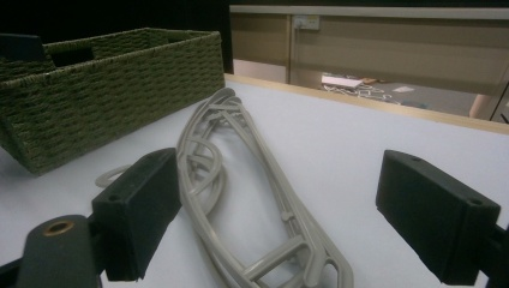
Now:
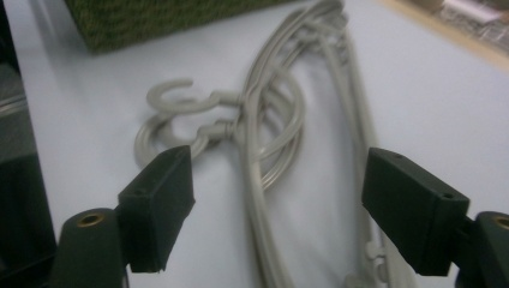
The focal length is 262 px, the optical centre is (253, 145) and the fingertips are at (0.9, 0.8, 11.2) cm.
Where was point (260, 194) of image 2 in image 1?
[204, 217]
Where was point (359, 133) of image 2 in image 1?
[267, 166]
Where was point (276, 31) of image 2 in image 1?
[190, 119]
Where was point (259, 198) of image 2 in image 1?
[204, 220]
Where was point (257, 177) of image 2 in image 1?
[198, 207]
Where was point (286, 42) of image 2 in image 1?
[199, 123]
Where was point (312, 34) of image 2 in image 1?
[217, 113]
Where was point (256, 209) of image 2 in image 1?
[202, 227]
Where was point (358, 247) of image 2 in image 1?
[287, 232]
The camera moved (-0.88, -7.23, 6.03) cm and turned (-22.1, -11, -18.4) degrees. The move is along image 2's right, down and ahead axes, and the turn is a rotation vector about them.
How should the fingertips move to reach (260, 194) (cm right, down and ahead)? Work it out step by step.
Match in image 1: (204, 217)
Lens distortion: small
Corrected for the turn = (204, 217) rotated by (22.1, 11, 18.4) degrees = (252, 105)
Shift in y = 105 − 194 = -89 px
Pixels from centre = 105 − 145 = -40 px
Depth = (focal length × move down − pixels from centre × move ahead) ÷ shift = (262 × (-7.23) − (-40) × 6.03) ÷ (-89) = (-1894.26 − (-241.2)) ÷ (-89) = -1653.06 ÷ (-89) = 18.6 cm
Right of the camera = (x − centre x) × depth ÷ focal length = (260 − 253) × 18.6 ÷ 262 = 0.5 cm
Down from the camera = (y − centre y) × depth ÷ focal length = (194 − 145) × 18.6 ÷ 262 = 3.5 cm
From the fingertips = (right, down, depth) − fingertips = (0.5, 3.5, 18.6) − (0.9, 0.8, 11.2) = (-0.4, 2.7, 7.4) cm
Is that point where the fingertips would close? no
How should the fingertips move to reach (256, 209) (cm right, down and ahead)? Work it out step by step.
Match in image 1: (202, 227)
Lens distortion: small
Corrected for the turn = (202, 227) rotated by (22.1, 11, 18.4) degrees = (247, 113)
Shift in y = 113 − 209 = -96 px
Pixels from centre = 113 − 145 = -32 px
Depth = (focal length × move down − pixels from centre × move ahead) ÷ shift = (262 × (-7.23) − (-32) × 6.03) ÷ (-96) = (-1894.26 − (-192.96)) ÷ (-96) = -1701.3 ÷ (-96) = 17.7 cm
Right of the camera = (x − centre x) × depth ÷ focal length = (256 − 253) × 17.7 ÷ 262 = 0.2 cm
Down from the camera = (y − centre y) × depth ÷ focal length = (209 − 145) × 17.7 ÷ 262 = 4.3 cm
From the fingertips = (right, down, depth) − fingertips = (0.2, 4.3, 17.7) − (0.9, 0.8, 11.2) = (-0.7, 3.5, 6.5) cm
Is that point where the fingertips would close? no
